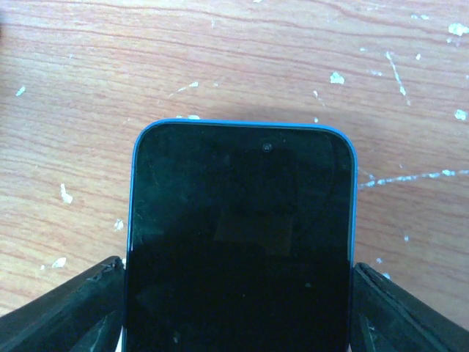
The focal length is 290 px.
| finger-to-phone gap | 2.1 cm |
